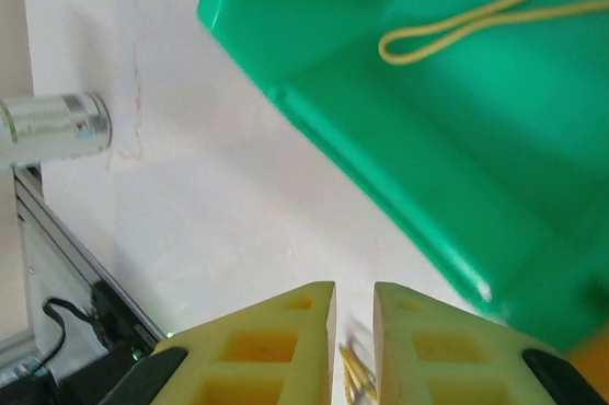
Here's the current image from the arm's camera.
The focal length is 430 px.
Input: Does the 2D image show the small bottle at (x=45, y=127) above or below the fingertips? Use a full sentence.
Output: The small bottle at (x=45, y=127) appears above the fingertips in the 2D image.
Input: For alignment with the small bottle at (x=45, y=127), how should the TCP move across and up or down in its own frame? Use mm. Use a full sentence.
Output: In the gripper's frame, pointing the fingers straight at the small bottle at (x=45, y=127) calls for a shift of 219 mm to the left and 51 mm down.
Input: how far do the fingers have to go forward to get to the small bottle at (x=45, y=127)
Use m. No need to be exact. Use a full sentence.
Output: Moving straight along its axis, the tool tip reaches the level of the small bottle at (x=45, y=127) after 0.21 m.
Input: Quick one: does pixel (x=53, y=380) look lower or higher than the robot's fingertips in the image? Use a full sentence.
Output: In the image, pixel (x=53, y=380) appears lower than the robot's fingertips.
